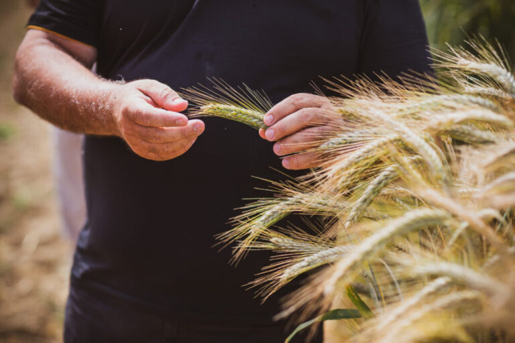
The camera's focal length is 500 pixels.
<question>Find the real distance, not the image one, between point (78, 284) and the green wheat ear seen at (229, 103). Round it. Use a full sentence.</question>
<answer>Point (78, 284) and the green wheat ear seen at (229, 103) sit about 16 in from each other.</answer>
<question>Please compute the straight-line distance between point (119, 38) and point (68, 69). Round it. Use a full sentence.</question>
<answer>The actual distance between point (119, 38) and point (68, 69) is close to 3 in.</answer>
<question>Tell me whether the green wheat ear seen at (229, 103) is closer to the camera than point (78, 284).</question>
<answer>Yes</answer>
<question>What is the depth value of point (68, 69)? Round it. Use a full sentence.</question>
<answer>Along the camera's viewing axis, point (68, 69) is 29 in out.</answer>
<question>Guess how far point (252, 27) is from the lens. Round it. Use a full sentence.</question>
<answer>In camera coordinates, point (252, 27) has a depth of 29 in.</answer>
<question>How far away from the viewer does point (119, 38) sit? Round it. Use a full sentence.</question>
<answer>The depth of point (119, 38) is 30 in.</answer>
